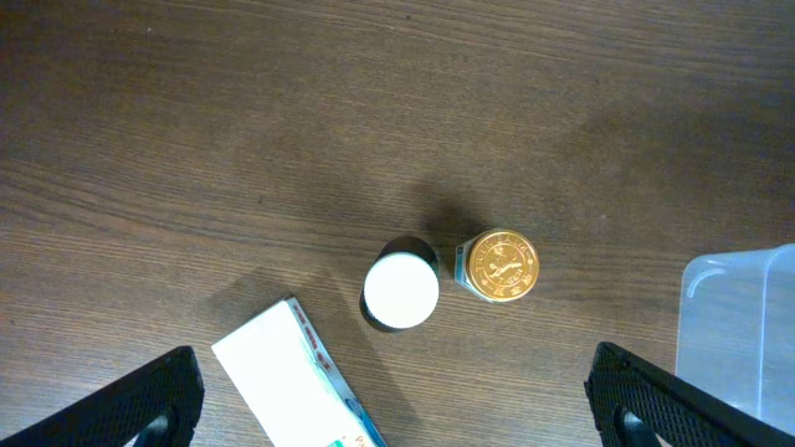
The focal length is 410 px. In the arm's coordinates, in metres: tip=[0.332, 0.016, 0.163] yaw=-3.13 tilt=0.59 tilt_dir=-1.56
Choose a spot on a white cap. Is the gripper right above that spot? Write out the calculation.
White cap: at (401, 281)
Spot straight below the gripper: (396, 330)
Offset right in the picture ~ 0.002 m
Offset up in the picture ~ 0.020 m
Picture right, in the arm's axes = (cos(yaw), sin(yaw)) = (cos(-3.13), sin(-3.13)) = (-1.000, -0.012)
Picture up, in the arm's axes = (-sin(yaw), cos(yaw)) = (0.012, -1.000)
Move = offset right * picture right + offset up * picture up = 0.002 * (-1.000, -0.012) + 0.020 * (0.012, -1.000) = (-0.002, -0.020) m
Target = tip + move = (0.332, 0.016) + (-0.002, -0.020) = (0.330, -0.004) m
Distance to move = sqrt((-0.002)**2 + (-0.020)**2) = 0.02010 m
Lined up (within 0.02 m)? 0.02010 >= 0.02, so no
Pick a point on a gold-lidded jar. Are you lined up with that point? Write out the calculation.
Gold-lidded jar: at (498, 265)
Spot straight below the gripper: (396, 330)
Offset right in the picture ~ 0.055 m
Offset up in the picture ~ 0.029 m
Picture right, in the arm's axes = (cos(yaw), sin(yaw)) = (cos(-3.13), sin(-3.13)) = (-1.000, -0.012)
Picture up, in the arm's axes = (-sin(yaw), cos(yaw)) = (0.012, -1.000)
Move = offset right * picture right + offset up * picture up = 0.055 * (-1.000, -0.012) + 0.029 * (0.012, -1.000) = (-0.055, -0.030) m
Target = tip + move = (0.332, 0.016) + (-0.055, -0.030) = (0.277, -0.014) m
Distance to move = sqrt((-0.055)**2 + (-0.030)**2) = 0.063 m
Lined up (within 0.02 m)? 0.063 >= 0.02, so no
